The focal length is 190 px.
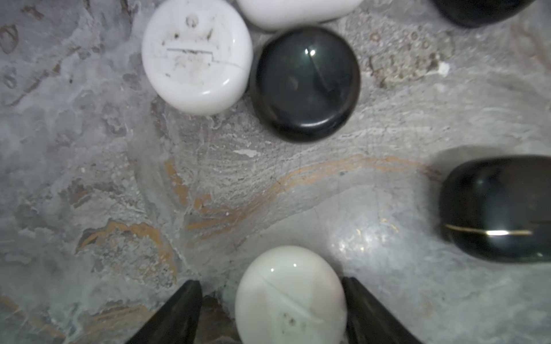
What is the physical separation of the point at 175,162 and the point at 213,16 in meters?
0.06

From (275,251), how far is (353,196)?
4.6cm

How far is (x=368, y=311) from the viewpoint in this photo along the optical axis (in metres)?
0.07

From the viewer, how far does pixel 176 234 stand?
97 millimetres

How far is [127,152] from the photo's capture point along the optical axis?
3.85 inches

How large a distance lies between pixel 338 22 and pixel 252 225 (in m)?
0.11

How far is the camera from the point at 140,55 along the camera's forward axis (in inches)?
3.86

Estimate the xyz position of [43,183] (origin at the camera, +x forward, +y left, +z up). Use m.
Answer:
(0.098, 0.115, -0.003)

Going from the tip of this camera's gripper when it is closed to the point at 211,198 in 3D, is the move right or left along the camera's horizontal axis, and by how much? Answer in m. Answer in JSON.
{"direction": "left", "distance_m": 0.030}

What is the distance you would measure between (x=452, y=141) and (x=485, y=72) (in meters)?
0.04

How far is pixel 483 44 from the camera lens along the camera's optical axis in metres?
0.10

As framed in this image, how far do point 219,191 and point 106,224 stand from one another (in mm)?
59

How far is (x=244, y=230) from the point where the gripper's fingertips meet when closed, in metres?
0.03

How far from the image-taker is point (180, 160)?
0.10 metres

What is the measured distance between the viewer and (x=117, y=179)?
98 mm

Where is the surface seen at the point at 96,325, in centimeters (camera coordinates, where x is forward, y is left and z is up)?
(9.6, 8.7, -7.0)

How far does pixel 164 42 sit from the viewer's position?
0.259ft

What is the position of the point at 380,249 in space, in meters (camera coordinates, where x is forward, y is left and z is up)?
(0.097, -0.055, -0.035)

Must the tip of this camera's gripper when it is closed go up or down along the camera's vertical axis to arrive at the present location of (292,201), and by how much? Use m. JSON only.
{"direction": "up", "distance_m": 0.039}

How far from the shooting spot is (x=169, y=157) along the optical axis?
0.321 feet

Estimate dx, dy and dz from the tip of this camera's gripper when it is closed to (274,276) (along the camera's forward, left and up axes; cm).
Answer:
(-1.2, -0.2, 1.0)
